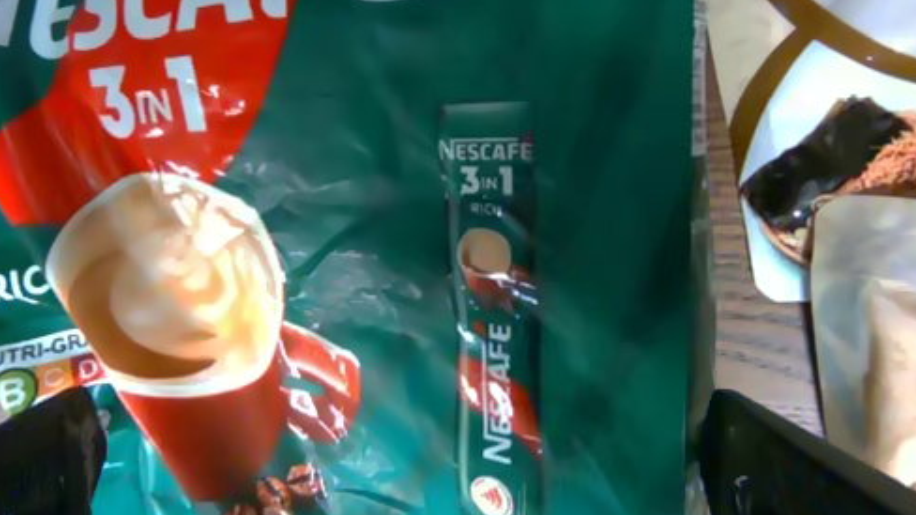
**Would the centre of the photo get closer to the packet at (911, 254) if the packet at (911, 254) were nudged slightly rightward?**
No

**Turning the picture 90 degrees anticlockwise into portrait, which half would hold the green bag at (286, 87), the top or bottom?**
Bottom

